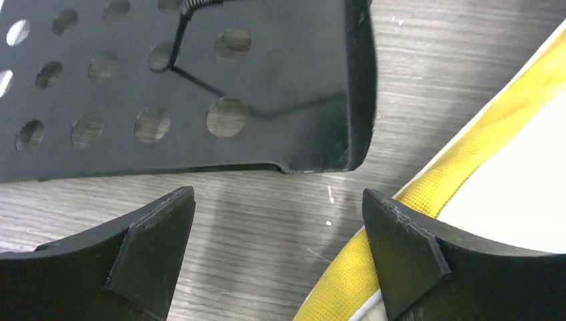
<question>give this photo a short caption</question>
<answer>gripper over a wooden surface</answer>
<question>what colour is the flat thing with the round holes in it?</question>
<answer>it's dark grey, nearly black.</answer>
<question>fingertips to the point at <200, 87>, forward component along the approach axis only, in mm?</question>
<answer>51 mm</answer>
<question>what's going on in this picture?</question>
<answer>two gripper fingers reach over a wood-grain surface, with a flat piece full of round holes on one side and something with a bright edge on the other.</answer>
